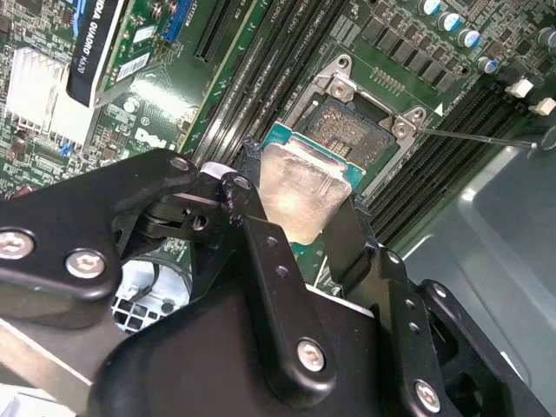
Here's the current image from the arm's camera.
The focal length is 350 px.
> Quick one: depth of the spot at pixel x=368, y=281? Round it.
Approximately 11 cm
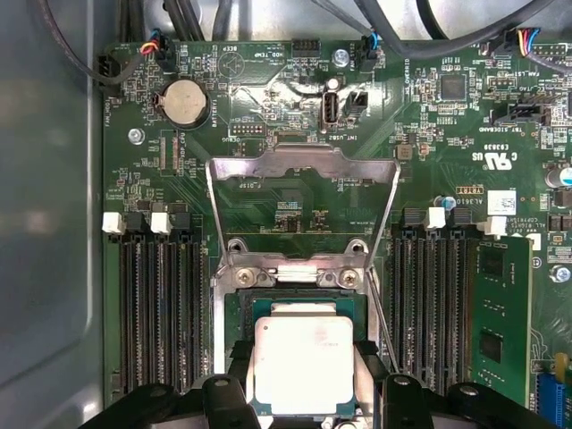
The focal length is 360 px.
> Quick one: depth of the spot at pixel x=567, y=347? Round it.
Approximately 16 cm
